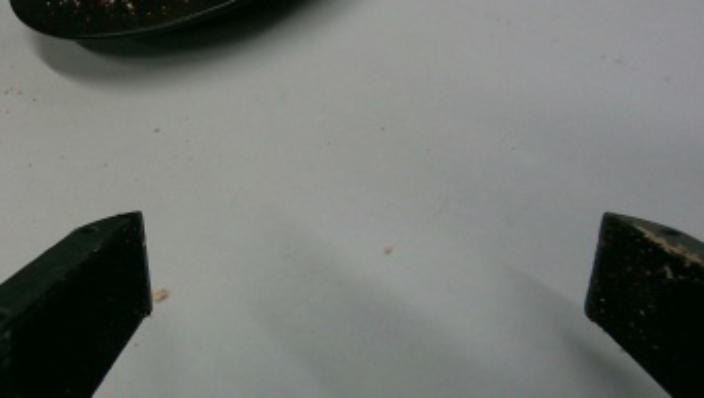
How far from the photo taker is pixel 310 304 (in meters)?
0.12

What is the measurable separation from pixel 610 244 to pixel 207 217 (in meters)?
0.11

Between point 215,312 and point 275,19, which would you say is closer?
point 215,312

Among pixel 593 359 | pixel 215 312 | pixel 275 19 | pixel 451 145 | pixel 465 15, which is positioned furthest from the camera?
pixel 275 19

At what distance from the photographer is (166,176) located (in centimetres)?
15.8

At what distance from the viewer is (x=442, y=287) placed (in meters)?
0.12

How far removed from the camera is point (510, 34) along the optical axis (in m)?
0.17

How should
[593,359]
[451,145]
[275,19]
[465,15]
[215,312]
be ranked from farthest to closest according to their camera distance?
[275,19] → [465,15] → [451,145] → [215,312] → [593,359]

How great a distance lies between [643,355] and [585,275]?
0.04 meters

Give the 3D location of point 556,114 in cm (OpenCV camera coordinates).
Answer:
(6.5, -2.7, 14.6)

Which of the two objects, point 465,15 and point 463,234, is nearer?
point 463,234

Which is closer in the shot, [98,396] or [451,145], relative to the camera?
[98,396]

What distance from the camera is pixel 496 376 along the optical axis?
0.350ft

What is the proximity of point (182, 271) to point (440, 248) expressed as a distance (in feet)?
0.25

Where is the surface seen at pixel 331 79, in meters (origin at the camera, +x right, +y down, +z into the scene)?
(-0.008, -0.047, 0.173)

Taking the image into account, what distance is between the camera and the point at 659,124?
5.44 inches

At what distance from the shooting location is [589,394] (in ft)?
0.34

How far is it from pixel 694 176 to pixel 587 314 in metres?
0.06

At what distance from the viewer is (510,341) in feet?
0.36

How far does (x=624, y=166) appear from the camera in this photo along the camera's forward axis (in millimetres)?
132

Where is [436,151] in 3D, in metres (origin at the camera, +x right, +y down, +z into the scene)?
(0.027, -0.015, 0.146)

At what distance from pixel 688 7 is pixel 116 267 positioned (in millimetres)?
200

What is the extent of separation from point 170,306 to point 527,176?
0.366 ft
